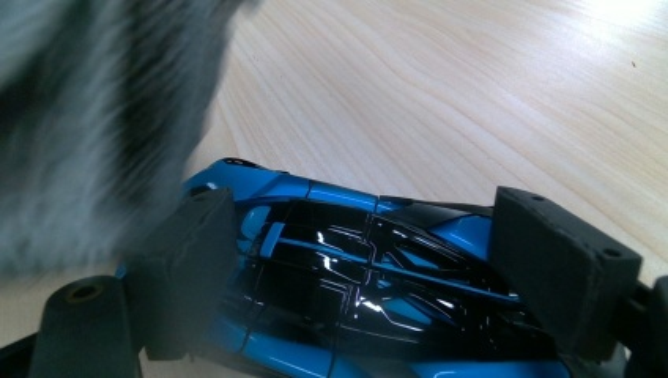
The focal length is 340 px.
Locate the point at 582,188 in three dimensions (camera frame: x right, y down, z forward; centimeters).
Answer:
(10.3, 0.0, 14.1)

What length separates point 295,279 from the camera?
92mm

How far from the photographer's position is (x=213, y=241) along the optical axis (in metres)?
0.08

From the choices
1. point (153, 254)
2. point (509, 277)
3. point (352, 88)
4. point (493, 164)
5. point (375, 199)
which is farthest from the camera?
point (352, 88)

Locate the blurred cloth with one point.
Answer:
(95,118)

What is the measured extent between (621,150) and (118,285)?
0.19 m

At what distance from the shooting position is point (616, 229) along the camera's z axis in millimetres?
129

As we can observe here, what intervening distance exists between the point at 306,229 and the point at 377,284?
2.6 centimetres

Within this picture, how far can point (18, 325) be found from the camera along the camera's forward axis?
126 mm

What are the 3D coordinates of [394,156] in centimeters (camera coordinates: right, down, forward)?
(2.8, -1.5, 15.8)

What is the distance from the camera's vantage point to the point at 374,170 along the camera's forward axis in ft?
0.51

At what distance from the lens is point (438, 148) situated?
0.16 metres

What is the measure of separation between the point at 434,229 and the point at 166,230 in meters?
0.07

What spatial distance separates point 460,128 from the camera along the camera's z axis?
0.17m

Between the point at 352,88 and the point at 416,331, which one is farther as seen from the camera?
the point at 352,88

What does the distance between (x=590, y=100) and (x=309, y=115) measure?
0.464ft

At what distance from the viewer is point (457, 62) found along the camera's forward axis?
195mm
